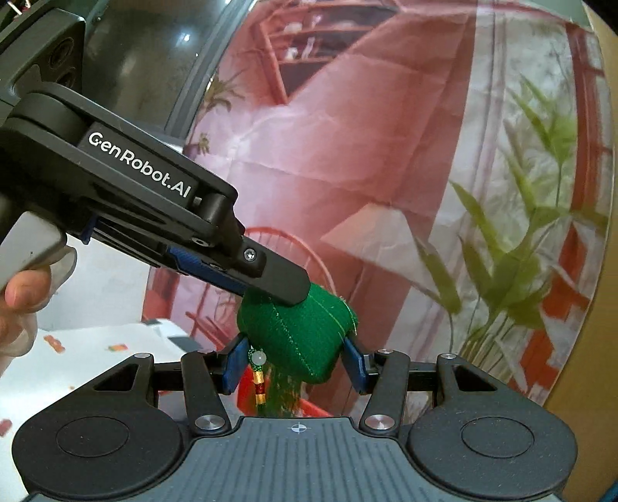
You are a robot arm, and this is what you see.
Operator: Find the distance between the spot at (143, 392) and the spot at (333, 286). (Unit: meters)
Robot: Estimated: 0.566 meters.
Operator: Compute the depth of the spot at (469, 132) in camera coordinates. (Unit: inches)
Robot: It's about 18.2 inches away.
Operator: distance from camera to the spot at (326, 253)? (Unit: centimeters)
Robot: I'd estimate 62.6 centimeters.
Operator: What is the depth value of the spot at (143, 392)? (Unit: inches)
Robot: Looks like 2.5 inches.
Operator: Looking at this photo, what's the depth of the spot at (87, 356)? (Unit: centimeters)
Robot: That's 42.6 centimeters.
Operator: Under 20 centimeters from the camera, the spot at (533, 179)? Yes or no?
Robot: No
